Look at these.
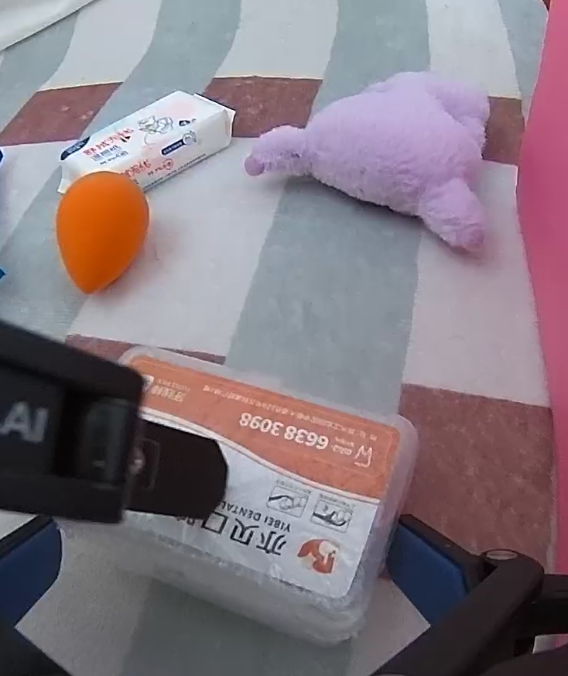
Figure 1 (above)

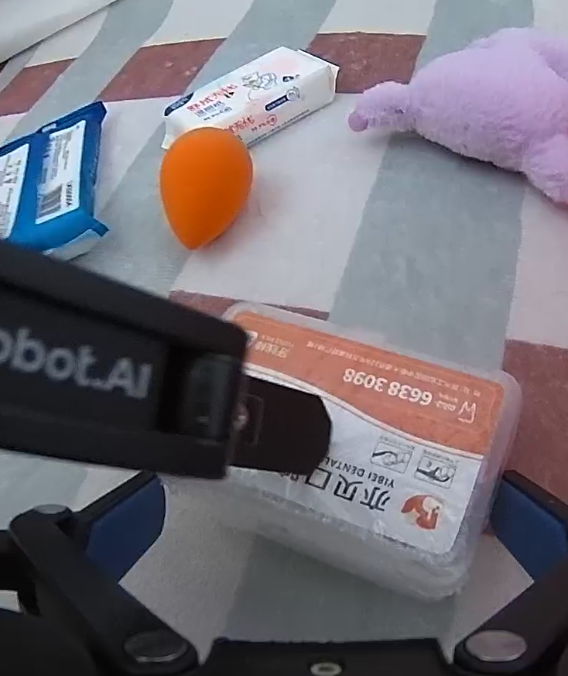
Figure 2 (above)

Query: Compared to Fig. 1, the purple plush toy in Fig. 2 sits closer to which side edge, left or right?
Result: Right
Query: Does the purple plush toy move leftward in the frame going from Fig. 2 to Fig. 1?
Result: Yes
